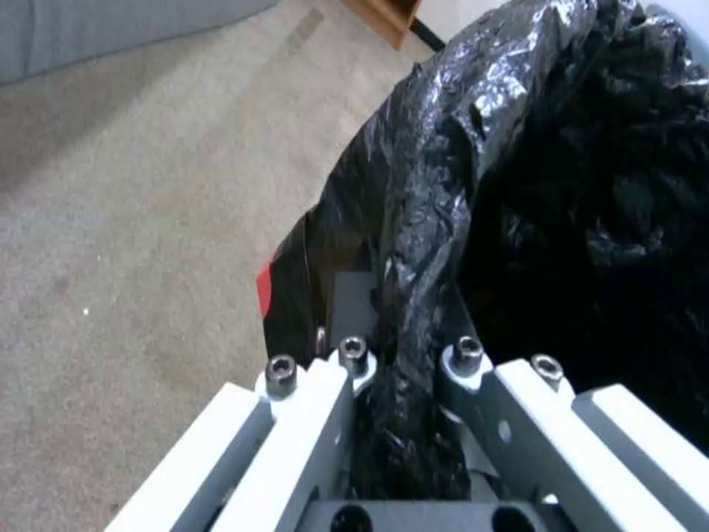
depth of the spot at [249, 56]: 82.6 cm
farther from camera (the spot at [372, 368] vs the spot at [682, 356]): the spot at [682, 356]
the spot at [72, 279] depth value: 40.6 cm
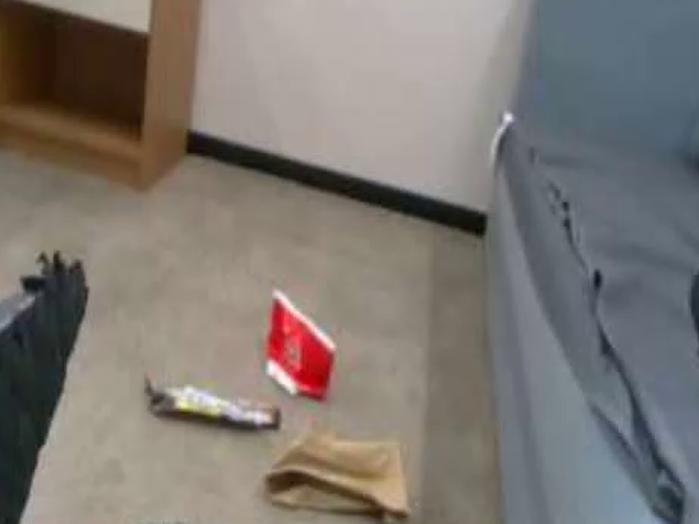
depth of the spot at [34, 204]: 153.1 cm
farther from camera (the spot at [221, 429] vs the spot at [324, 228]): the spot at [324, 228]
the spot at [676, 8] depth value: 166.1 cm
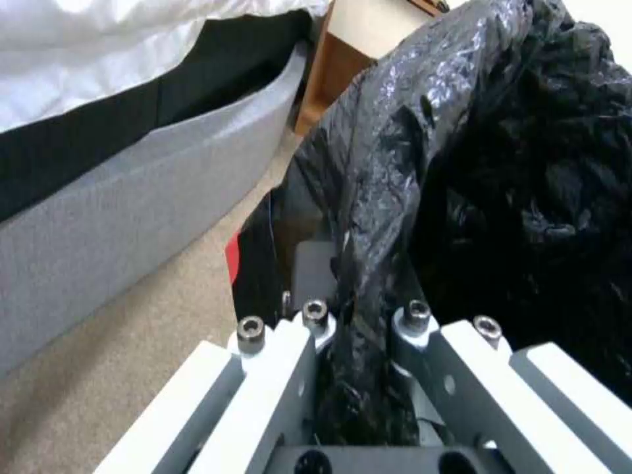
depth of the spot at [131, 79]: 27.5 cm
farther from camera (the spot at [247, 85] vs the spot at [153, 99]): the spot at [247, 85]
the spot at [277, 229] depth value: 14.6 cm
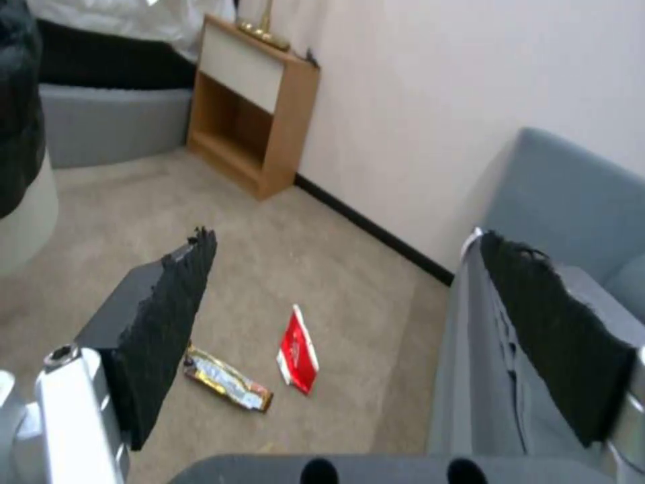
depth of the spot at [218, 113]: 150.5 cm
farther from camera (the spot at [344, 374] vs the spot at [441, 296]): the spot at [441, 296]
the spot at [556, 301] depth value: 8.9 cm
